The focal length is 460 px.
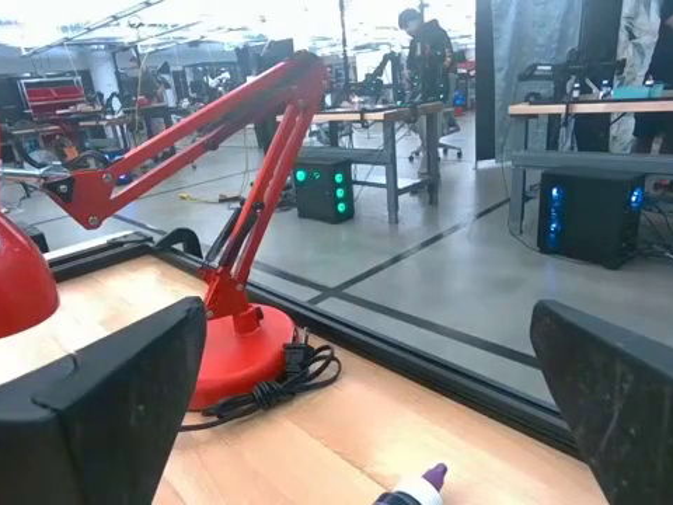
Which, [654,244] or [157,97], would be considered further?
[157,97]

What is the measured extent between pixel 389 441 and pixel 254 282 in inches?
11.79

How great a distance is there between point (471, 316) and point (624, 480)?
213.8cm

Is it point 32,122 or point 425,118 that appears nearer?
point 425,118

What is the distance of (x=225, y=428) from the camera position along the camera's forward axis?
1.138 feet

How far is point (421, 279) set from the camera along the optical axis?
2546 millimetres

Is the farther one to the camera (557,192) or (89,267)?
(557,192)

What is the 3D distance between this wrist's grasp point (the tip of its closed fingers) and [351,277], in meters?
2.581

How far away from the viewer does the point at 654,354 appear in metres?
0.078

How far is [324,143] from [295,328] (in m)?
3.991

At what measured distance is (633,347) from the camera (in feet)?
0.265

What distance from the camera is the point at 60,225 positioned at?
3491 mm

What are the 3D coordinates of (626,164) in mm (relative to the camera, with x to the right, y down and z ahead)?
(1562, -473, 2460)

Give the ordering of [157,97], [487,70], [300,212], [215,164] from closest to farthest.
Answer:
[300,212] → [157,97] → [487,70] → [215,164]

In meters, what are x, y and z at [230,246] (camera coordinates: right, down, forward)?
(-0.094, -0.006, 0.402)

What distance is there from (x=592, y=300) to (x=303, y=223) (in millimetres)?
2309

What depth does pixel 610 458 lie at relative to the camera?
8.4cm

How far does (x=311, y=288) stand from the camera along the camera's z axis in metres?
2.605

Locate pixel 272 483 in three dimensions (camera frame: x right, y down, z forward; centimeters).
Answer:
(-4.2, 15.0, 29.4)

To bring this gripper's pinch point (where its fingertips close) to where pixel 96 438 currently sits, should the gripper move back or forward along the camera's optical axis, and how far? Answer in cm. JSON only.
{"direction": "back", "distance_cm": 4.5}

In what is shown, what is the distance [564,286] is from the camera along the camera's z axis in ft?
7.503

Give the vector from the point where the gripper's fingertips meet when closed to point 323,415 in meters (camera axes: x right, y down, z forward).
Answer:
(-0.019, 0.107, 0.240)

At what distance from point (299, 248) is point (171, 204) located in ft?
6.195

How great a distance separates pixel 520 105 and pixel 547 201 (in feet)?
2.001

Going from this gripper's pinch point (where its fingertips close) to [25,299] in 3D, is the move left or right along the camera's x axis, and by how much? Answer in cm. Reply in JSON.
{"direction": "left", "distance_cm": 19.2}

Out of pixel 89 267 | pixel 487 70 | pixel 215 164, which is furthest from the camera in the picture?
pixel 215 164

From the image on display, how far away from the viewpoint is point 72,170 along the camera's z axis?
30.9cm
